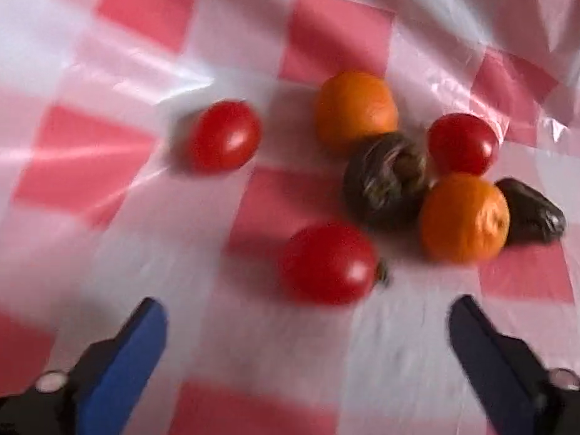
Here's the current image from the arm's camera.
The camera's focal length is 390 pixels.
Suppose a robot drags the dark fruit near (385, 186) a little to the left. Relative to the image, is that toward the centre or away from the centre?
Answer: toward the centre
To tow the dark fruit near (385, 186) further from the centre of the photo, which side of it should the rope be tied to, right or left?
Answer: right
